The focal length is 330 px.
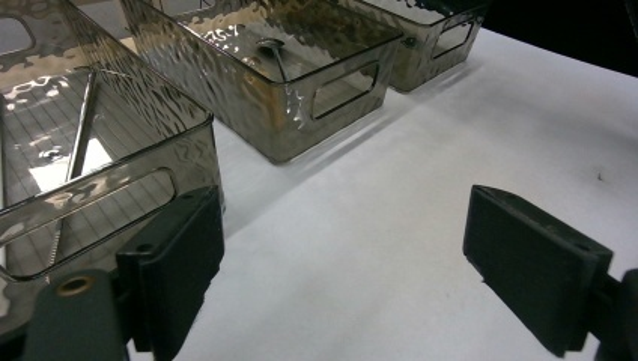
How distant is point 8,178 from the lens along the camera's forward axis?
23.9 cm

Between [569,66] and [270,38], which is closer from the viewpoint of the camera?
[270,38]

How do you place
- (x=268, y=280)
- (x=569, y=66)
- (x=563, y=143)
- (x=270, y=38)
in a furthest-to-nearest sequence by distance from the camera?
(x=569, y=66) > (x=270, y=38) > (x=563, y=143) > (x=268, y=280)

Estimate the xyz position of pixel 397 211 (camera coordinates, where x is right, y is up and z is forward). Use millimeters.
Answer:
(60, -23, 249)

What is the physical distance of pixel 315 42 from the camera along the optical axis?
1.274ft

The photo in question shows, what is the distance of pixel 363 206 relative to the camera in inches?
9.83

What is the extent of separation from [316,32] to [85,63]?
0.26 meters

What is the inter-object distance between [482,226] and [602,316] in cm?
3.2

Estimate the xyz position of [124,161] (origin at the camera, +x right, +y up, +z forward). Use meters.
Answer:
(-0.095, 0.009, 0.159)

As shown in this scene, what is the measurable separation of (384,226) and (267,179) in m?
0.10

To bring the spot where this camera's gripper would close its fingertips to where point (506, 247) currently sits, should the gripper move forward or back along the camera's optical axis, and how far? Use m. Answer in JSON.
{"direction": "back", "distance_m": 0.033}

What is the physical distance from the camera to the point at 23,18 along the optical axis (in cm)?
29.9

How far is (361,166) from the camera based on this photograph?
281 millimetres

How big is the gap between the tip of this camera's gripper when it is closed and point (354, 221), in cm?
12.9

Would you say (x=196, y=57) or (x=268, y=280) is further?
(x=196, y=57)

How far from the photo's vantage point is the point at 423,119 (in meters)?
0.34

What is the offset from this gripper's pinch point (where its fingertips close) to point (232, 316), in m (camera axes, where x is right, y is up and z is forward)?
(-0.059, -0.070, 0.072)

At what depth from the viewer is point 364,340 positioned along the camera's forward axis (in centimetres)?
18.2

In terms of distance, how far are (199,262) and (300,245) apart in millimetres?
145

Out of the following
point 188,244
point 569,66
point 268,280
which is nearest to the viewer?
point 188,244

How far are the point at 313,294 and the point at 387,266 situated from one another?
0.172 feet

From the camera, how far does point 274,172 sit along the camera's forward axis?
0.878 feet

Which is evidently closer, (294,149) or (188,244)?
(188,244)

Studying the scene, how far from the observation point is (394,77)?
1.199ft

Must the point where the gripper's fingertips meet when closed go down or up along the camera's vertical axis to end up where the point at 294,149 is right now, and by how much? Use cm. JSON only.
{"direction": "up", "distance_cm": 3.3}

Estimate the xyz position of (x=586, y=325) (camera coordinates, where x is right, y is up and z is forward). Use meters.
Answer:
(0.054, -0.029, 0.065)
